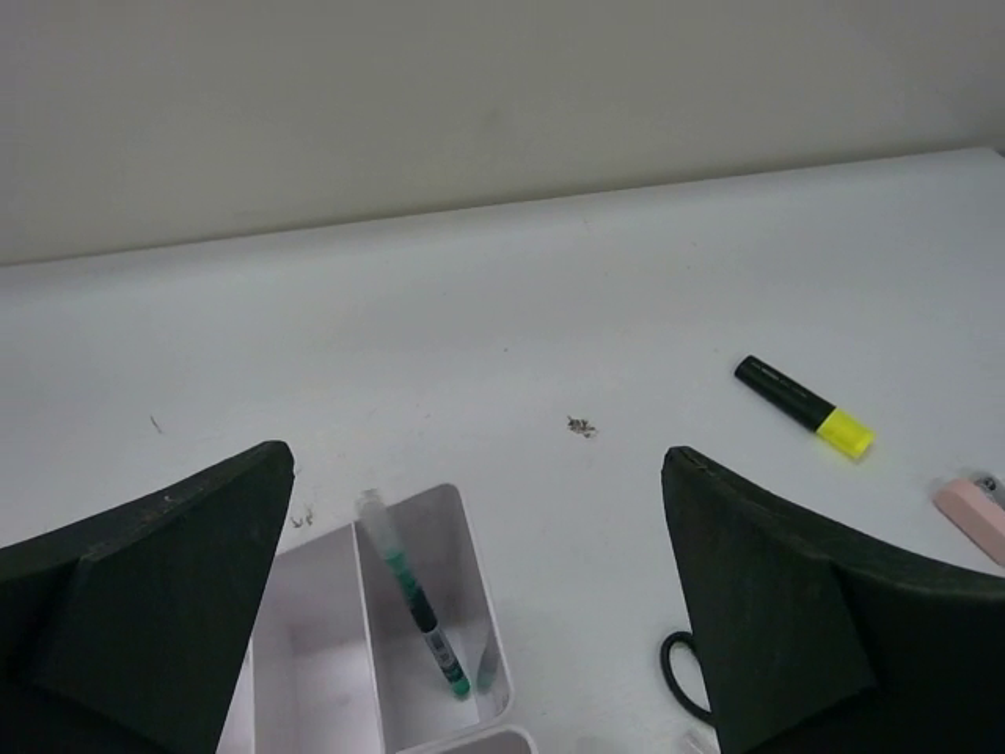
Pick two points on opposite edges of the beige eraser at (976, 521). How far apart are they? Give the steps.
Real span ≈ 2.5 cm
Endpoints: (966, 533), (994, 503)
Apparent span = √((994 − 966)² + (533 − 503)²) = 41 px
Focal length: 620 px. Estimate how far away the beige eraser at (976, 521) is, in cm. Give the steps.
Distance from the camera = focal length × real span / apparent span = 620 × 2.5 / 41 = 37.8 cm
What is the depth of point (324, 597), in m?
0.320
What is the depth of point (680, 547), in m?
0.134
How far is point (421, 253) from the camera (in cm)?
54.2
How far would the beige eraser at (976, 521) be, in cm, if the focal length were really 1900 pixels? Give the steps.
Distance from the camera = focal length × real span / apparent span = 1900 × 2.5 / 41 = 115.9 cm
